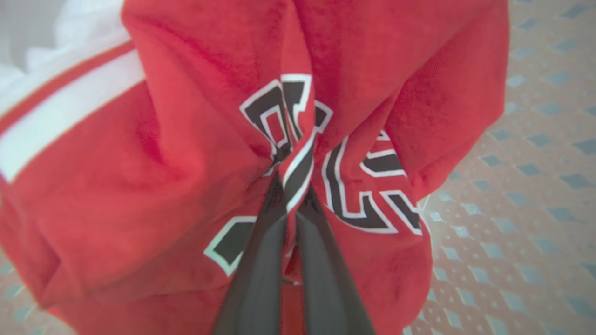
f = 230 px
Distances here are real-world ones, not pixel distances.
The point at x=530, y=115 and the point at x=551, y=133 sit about 0.01 meters from each other.
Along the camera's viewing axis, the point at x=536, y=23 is 0.08 meters out.
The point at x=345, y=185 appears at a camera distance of 0.11 meters.
